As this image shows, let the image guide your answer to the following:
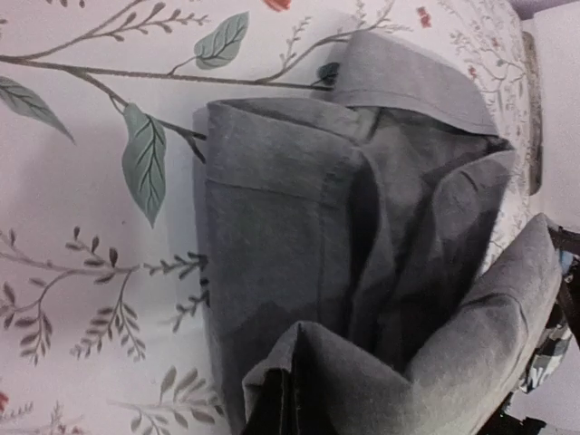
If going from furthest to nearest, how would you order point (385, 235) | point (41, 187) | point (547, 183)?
point (547, 183) → point (385, 235) → point (41, 187)

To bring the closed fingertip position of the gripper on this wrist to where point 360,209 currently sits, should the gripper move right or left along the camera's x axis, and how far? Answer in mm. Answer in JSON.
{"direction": "right", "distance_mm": 33}

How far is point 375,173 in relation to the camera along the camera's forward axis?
142mm

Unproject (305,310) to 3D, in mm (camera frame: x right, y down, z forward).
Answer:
(8, 41, 128)

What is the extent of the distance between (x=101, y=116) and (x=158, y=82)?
0.073ft

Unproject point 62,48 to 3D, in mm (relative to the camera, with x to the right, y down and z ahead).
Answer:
(-73, -54, 72)

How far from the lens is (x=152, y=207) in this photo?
3.84 inches

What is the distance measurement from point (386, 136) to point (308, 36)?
64 millimetres

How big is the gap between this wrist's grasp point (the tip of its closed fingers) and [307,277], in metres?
0.043

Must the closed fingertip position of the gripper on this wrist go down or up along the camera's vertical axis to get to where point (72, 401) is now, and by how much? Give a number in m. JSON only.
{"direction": "down", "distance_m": 0.021}

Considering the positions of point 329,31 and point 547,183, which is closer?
point 329,31

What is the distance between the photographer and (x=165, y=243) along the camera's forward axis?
3.98 inches

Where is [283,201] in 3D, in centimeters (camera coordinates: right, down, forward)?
(-0.2, -0.5, 12.1)

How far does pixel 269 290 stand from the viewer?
120mm

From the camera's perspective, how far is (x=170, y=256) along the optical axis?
0.337ft

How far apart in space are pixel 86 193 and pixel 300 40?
0.339 ft

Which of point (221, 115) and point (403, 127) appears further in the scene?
point (403, 127)

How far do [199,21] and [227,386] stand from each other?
0.149m

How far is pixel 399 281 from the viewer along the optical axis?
0.505 ft

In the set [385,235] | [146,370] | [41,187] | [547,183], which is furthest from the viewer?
[547,183]

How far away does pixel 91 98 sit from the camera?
81mm

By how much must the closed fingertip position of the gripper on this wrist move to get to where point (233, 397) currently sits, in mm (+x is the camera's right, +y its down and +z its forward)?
(-25, 31, 27)

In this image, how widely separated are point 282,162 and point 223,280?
50 mm

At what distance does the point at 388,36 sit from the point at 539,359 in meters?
0.502

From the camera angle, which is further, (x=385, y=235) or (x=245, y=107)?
(x=385, y=235)

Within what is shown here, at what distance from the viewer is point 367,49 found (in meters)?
0.136

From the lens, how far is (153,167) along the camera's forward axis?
0.096 meters
